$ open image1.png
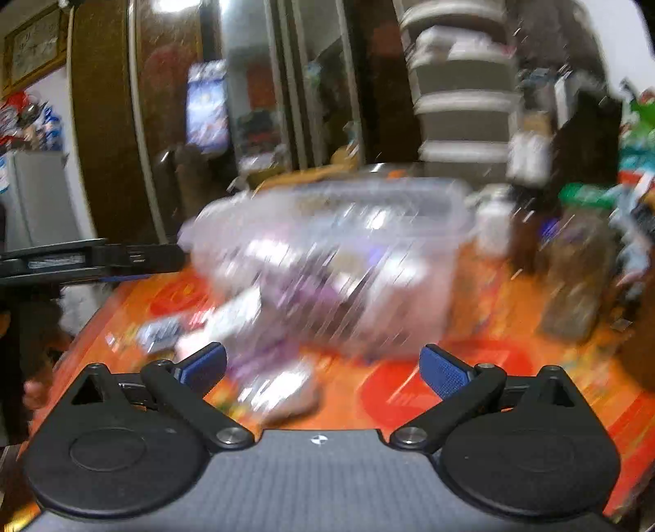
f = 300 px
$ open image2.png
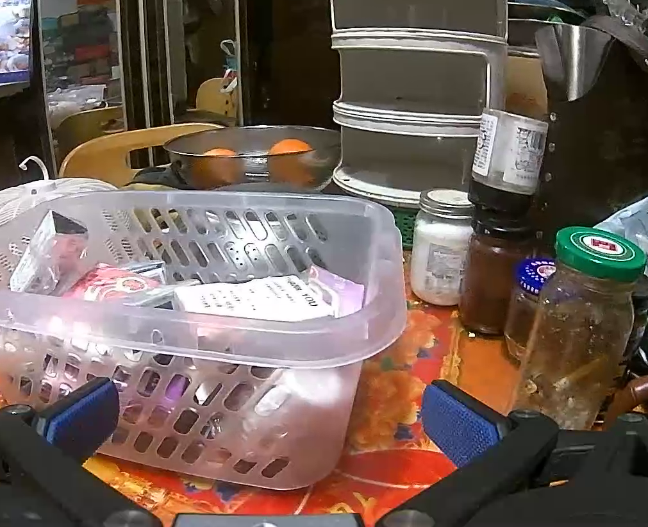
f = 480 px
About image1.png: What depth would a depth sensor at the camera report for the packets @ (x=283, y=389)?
Around 20.5 cm.
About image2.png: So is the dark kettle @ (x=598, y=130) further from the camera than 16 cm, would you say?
yes
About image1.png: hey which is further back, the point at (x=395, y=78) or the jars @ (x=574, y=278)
The point at (x=395, y=78) is farther.
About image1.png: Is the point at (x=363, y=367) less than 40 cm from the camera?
yes
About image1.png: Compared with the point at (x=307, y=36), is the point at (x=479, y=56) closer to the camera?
yes
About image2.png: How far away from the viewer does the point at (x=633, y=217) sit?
Around 40.8 cm.
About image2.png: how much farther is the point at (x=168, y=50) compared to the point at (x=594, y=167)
69.8 cm.
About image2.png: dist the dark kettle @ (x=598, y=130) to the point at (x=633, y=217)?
Just about 9.8 cm.
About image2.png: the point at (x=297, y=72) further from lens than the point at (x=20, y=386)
yes
